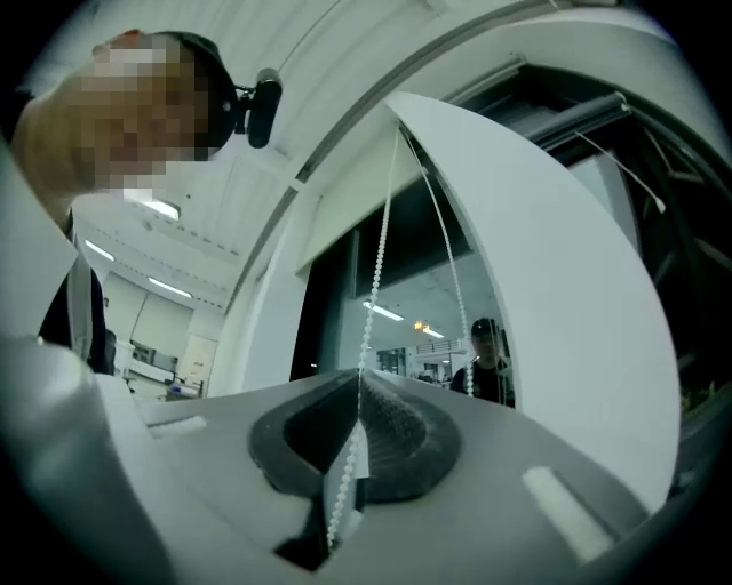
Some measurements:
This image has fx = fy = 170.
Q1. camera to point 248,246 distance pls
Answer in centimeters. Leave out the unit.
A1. 175.2

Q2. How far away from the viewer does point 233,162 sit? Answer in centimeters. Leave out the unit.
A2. 106.2

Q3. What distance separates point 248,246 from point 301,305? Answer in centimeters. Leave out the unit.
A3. 153.6

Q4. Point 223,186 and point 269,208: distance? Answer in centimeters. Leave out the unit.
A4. 59.9

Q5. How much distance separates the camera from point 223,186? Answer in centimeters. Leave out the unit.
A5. 124.2

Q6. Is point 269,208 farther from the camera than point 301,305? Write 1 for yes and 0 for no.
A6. 1

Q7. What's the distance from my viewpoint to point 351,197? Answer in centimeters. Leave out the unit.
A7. 71.9

